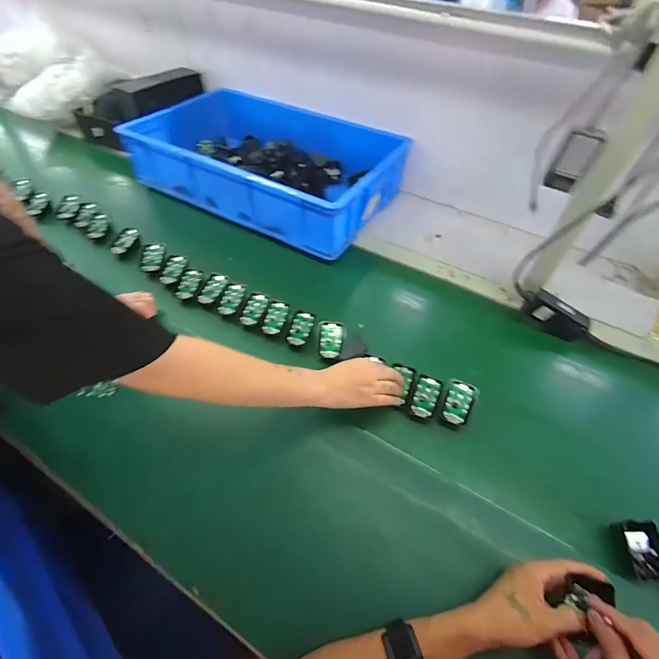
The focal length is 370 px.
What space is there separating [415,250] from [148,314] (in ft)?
1.98

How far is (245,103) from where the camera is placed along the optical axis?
1.07 metres

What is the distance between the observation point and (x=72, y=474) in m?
0.54

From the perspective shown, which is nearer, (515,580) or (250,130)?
(515,580)

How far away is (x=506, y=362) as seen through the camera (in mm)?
768

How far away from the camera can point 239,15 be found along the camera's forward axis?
103.4 centimetres

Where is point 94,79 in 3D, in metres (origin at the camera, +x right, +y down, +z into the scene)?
(-0.725, -0.771, 1.130)

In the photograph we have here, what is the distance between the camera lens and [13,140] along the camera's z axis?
4.732ft

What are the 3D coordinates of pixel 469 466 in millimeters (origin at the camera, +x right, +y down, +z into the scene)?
(335, 328, 877)

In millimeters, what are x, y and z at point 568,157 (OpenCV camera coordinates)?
(361, -259, 550)

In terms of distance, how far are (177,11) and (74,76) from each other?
37.0cm

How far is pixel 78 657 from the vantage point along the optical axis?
553 mm

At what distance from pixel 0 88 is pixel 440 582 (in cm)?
206.6

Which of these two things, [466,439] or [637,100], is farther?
[466,439]

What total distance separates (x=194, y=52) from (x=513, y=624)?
1545 mm

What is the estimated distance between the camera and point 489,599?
40.6 cm

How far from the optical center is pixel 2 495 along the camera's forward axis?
0.65 meters

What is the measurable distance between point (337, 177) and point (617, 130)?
0.69 metres

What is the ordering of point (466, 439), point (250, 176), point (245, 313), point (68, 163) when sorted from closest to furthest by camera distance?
point (245, 313) < point (250, 176) < point (466, 439) < point (68, 163)

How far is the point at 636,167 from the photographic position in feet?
1.68

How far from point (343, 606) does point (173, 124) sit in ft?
3.81

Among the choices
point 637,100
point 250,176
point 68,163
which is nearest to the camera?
point 637,100

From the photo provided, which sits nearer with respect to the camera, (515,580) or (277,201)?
(515,580)
